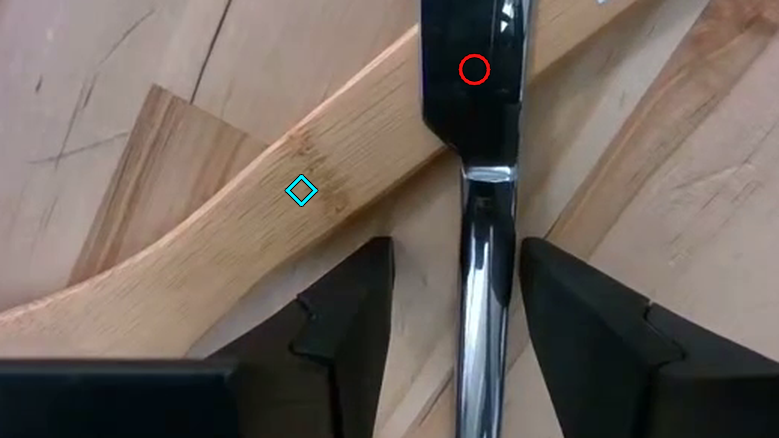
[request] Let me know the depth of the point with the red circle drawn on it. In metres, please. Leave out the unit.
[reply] 0.088
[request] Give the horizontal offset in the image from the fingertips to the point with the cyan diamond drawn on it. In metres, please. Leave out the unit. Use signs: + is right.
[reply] -0.032
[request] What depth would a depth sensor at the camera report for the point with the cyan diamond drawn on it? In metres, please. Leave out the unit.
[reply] 0.100
